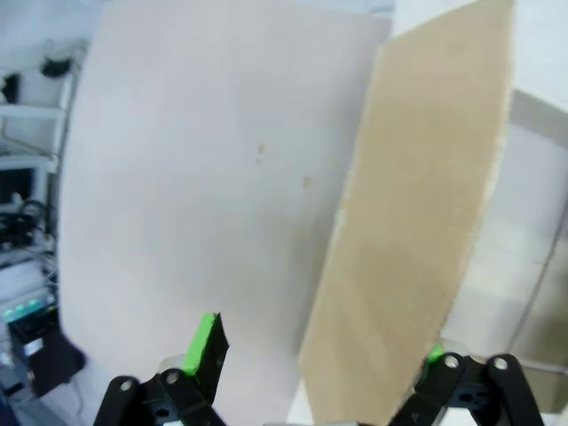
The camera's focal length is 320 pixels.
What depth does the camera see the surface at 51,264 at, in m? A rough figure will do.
1.64 m

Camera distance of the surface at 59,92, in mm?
1507 mm

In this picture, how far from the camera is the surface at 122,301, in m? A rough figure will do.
0.42 m

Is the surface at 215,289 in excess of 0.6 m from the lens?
no

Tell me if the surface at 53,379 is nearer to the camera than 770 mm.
no

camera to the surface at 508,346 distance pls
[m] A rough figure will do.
0.28 m

